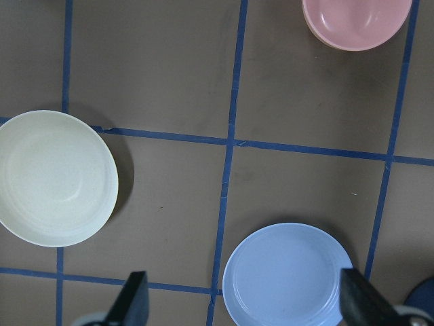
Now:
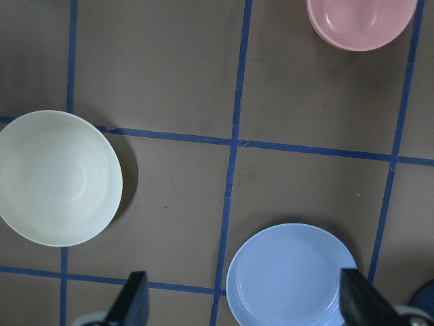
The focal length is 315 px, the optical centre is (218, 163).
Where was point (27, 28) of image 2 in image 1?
[22, 28]
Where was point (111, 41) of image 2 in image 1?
[106, 40]
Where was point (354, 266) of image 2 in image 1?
[351, 265]
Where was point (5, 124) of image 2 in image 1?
[1, 124]
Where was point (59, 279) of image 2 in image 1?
[55, 279]
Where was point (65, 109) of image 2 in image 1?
[60, 109]
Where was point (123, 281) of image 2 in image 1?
[118, 281]
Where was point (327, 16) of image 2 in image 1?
[322, 16]
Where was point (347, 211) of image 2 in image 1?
[343, 210]
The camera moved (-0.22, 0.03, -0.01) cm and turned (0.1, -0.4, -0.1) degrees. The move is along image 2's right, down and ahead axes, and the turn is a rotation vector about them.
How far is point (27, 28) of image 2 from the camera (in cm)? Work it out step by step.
Same point in image 1: (22, 28)
Lens distortion: small
Corrected for the turn = (22, 28) rotated by (-0.1, 0.4, 0.1) degrees = (25, 29)
Parallax in x = 25 - 27 = -2 px, too small to triangulate
Estimated depth ≈ 45.2 cm
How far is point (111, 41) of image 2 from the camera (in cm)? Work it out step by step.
Same point in image 1: (106, 40)
Lens distortion: small
Corrected for the turn = (106, 40) rotated by (-0.1, 0.4, 0.1) degrees = (109, 41)
Parallax in x = 109 - 111 = -2 px, too small to triangulate
Estimated depth ≈ 45.2 cm
